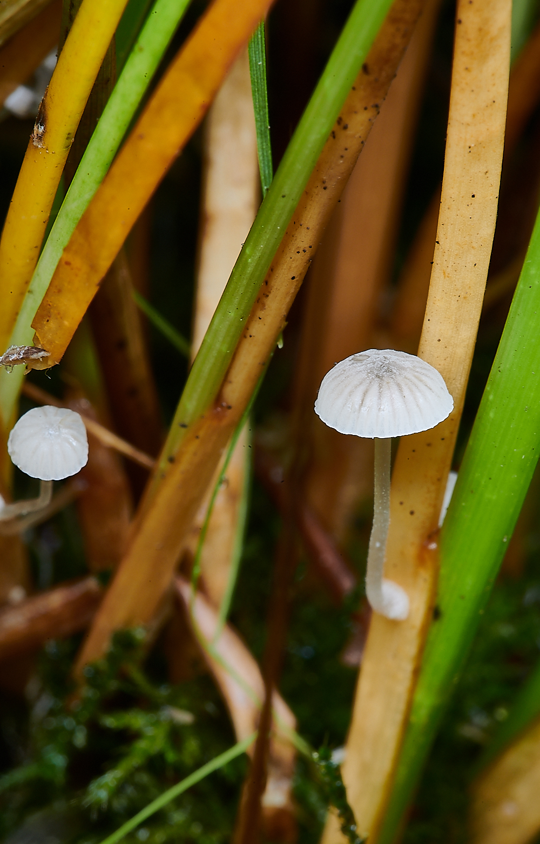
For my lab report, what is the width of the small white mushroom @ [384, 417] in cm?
0.7 centimetres or so.

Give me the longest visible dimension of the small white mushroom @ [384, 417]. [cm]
My estimate is 1.5 centimetres.

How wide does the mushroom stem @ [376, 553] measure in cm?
Looks like 0.1 centimetres.

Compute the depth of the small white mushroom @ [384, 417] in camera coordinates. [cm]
Roughly 4.4 centimetres from the viewpoint.

